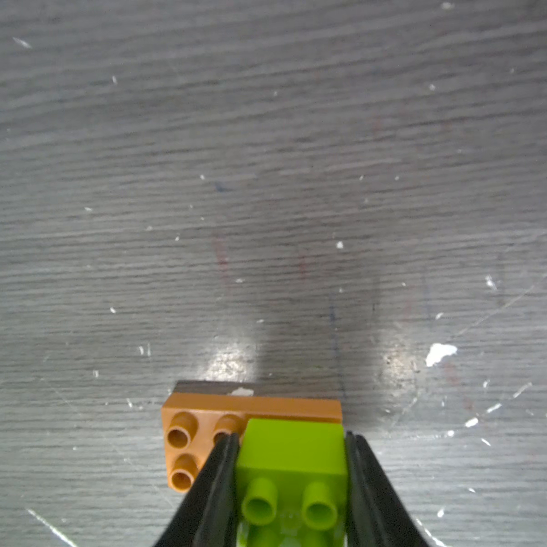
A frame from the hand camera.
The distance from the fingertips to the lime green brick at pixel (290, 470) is 0.018m.
